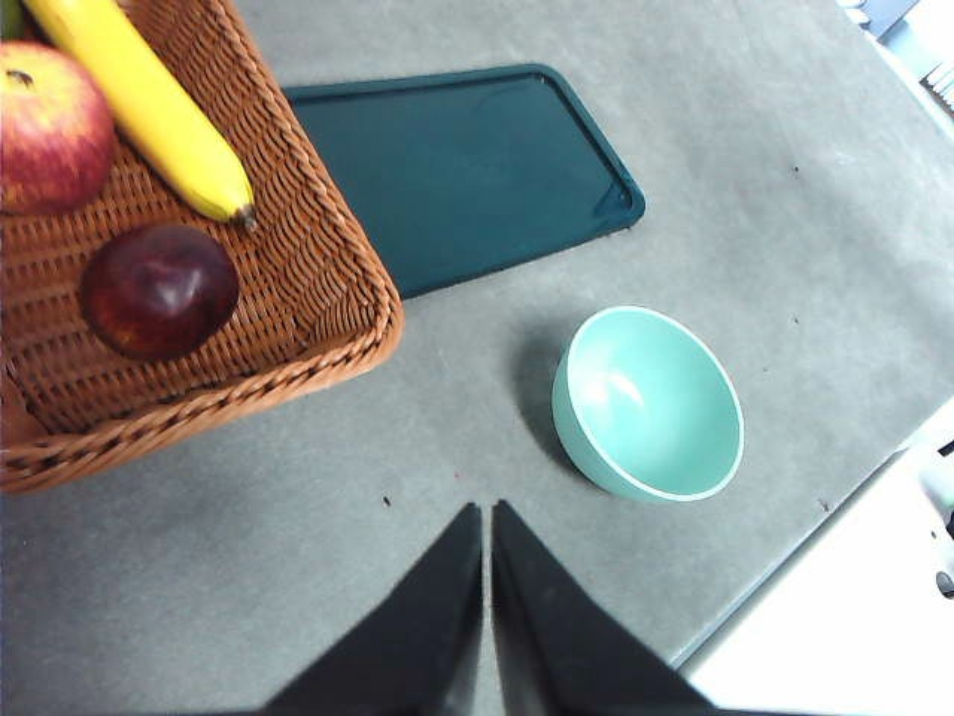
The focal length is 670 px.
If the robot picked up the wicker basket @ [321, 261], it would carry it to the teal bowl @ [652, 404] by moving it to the right in the frame.
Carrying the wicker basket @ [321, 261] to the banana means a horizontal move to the left in the frame.
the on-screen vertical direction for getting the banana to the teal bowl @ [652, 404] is down
